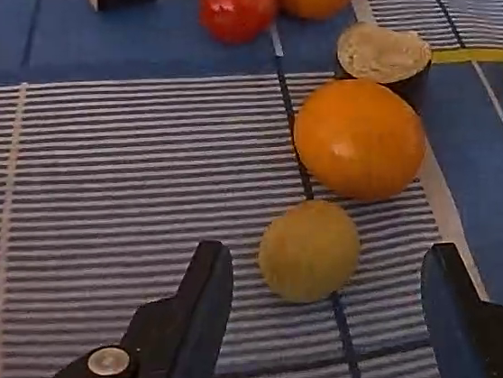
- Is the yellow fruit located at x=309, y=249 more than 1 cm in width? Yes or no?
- Yes
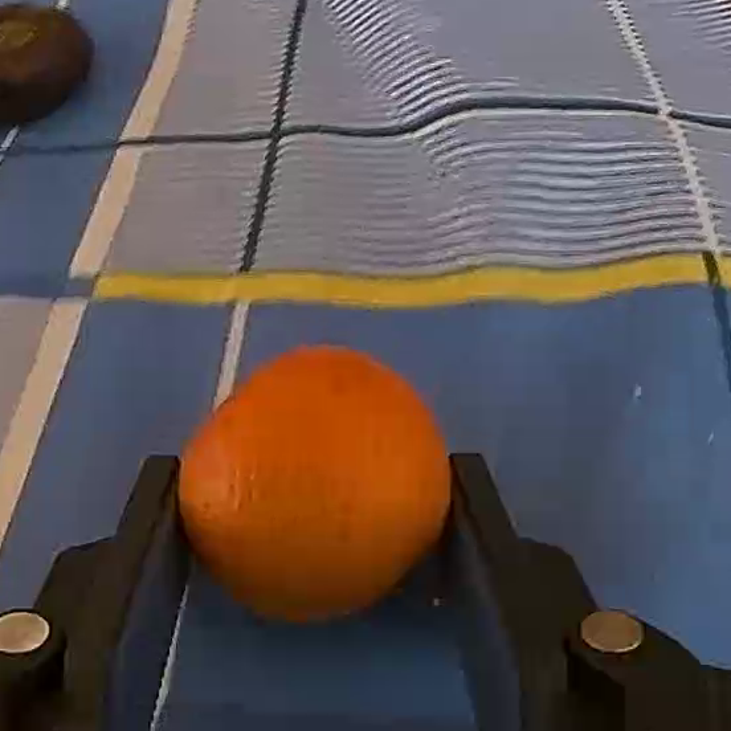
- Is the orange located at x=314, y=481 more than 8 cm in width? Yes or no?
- No
